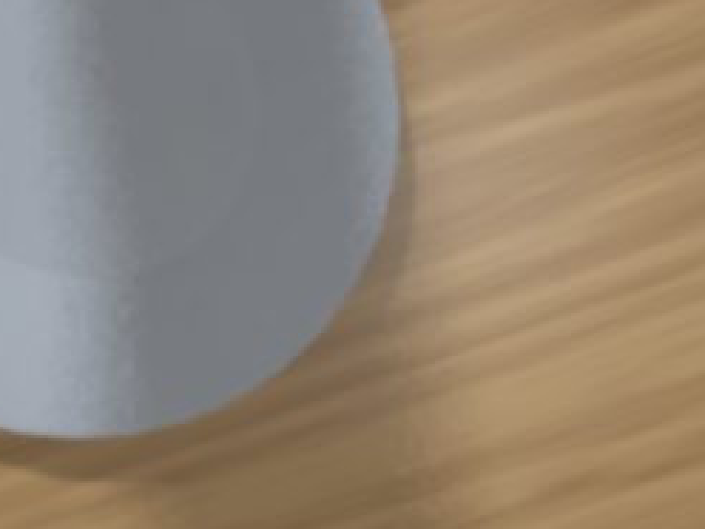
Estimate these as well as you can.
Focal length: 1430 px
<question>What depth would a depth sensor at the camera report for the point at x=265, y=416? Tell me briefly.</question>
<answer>About 0.330 m from the camera.</answer>
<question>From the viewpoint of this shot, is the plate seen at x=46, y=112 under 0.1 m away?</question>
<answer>no</answer>
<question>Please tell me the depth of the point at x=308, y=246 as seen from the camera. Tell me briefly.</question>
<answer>The camera is 0.304 m from the point at x=308, y=246.</answer>
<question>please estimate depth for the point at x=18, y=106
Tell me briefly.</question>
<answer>0.318 m.</answer>
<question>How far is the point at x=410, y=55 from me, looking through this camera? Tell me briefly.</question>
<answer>Depth: 0.307 m.</answer>
